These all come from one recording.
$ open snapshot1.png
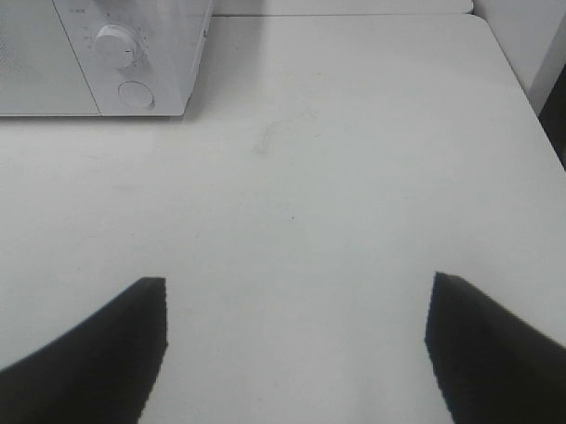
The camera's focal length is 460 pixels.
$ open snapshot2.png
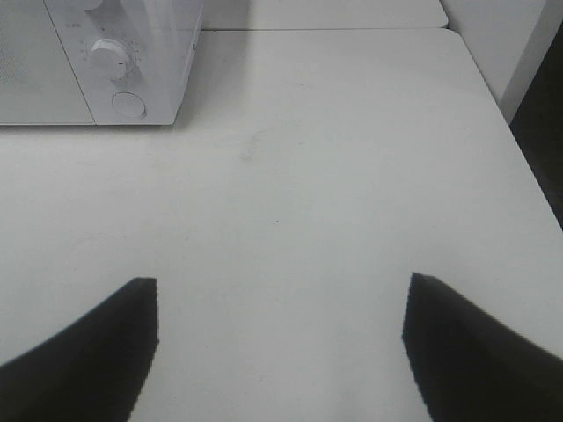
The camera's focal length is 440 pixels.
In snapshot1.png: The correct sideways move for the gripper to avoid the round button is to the right.
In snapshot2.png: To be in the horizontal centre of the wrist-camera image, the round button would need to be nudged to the right.
